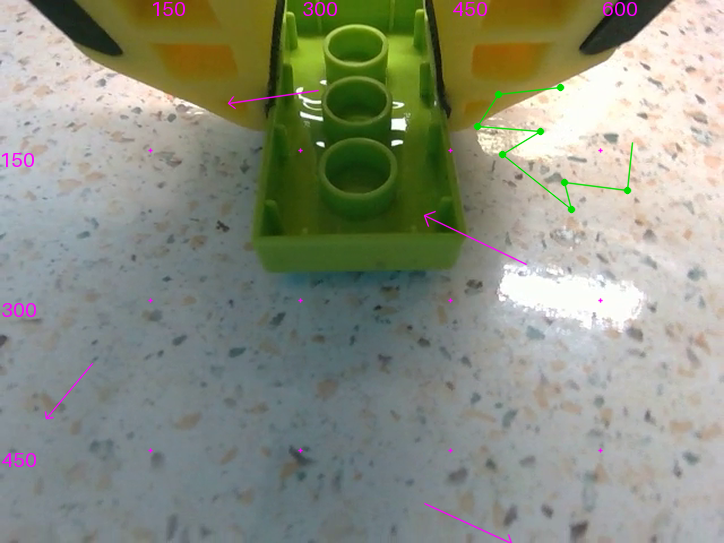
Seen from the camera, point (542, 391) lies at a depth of 68mm.
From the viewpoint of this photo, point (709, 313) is 74mm away.
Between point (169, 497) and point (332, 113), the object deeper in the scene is point (332, 113).
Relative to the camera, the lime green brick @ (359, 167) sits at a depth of 79mm.
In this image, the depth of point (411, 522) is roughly 60mm.
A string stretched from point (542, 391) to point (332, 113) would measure 62mm.
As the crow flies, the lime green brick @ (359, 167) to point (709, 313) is 65mm.
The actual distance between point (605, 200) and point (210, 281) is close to 76mm.
